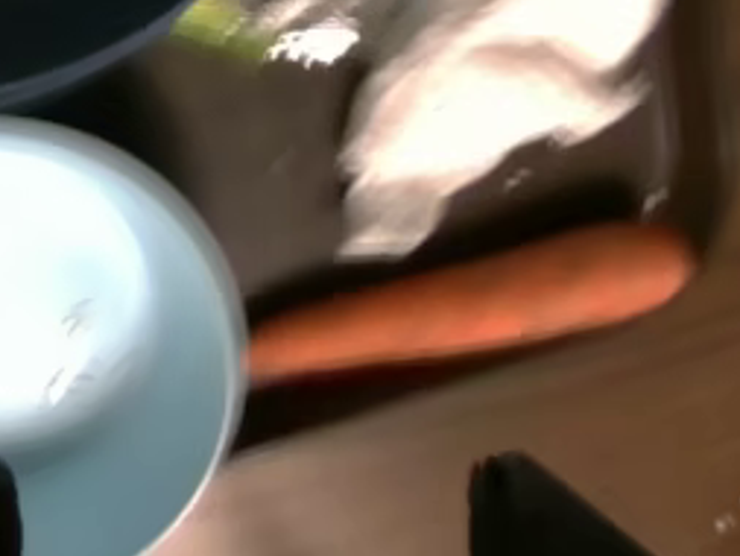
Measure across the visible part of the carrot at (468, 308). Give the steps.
True span: about 2.4 cm
Opposite edges: (458, 266), (479, 352)
Span in pixels = sqrt((479 - 458)^2 + (352 - 266)^2) = 89 px
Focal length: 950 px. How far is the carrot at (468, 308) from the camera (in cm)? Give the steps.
Depth = focal length * true span / span in pixels = 950 * 2.4 / 89 = 25.6 cm
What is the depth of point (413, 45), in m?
0.24
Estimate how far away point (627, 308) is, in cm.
27.1
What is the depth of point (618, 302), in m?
0.27
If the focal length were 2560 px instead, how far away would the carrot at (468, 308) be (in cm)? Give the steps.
Depth = focal length * true span / span in pixels = 2560 * 2.4 / 89 = 69.0 cm
